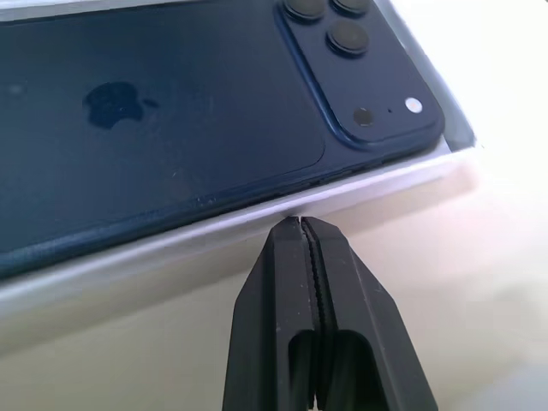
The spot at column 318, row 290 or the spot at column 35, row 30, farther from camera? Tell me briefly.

I think the spot at column 35, row 30.

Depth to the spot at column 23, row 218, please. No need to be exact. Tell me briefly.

8 centimetres, roughly.

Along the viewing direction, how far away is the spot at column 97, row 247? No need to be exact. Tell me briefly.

Roughly 8 centimetres from the viewpoint.

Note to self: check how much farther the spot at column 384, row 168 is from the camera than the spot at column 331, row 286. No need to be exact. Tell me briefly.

Depth difference is 4 centimetres.

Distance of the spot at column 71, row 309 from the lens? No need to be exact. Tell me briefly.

About 9 centimetres from the camera.

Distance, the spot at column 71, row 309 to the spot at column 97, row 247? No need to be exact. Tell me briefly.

Just about 2 centimetres.

